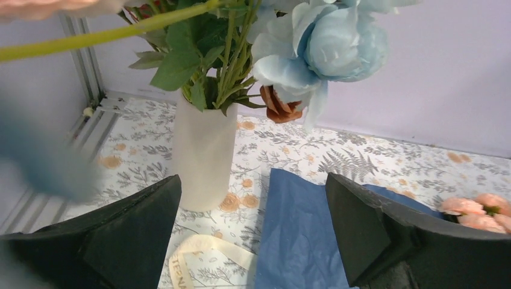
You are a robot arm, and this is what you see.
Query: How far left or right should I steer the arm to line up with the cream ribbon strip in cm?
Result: Best guess: 8.5 cm to the left.
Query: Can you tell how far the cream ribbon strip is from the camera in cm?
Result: It's 38.1 cm away.
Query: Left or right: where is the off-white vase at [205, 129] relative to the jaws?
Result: Easy: left.
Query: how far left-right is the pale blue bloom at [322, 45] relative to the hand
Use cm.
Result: Best guess: 3.3 cm to the right.
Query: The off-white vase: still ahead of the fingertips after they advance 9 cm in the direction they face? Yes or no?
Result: Yes
